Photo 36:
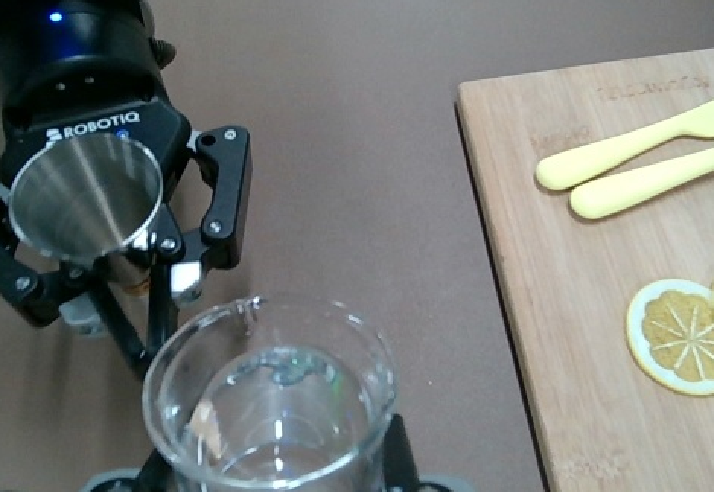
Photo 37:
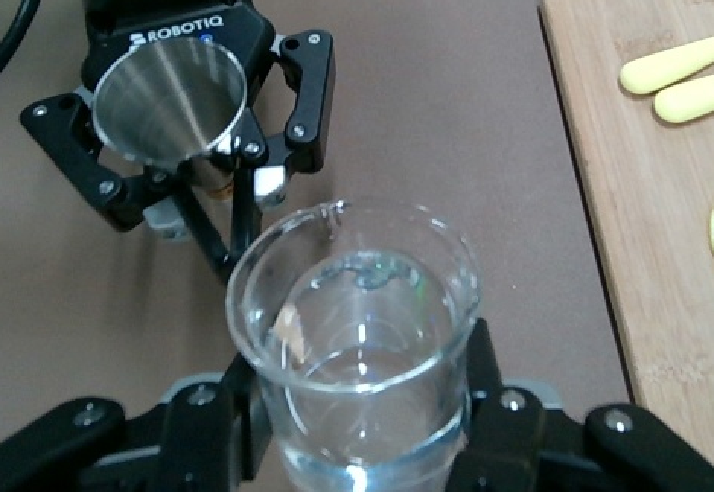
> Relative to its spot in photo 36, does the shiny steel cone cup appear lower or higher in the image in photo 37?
higher
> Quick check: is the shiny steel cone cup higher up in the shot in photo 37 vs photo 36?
yes
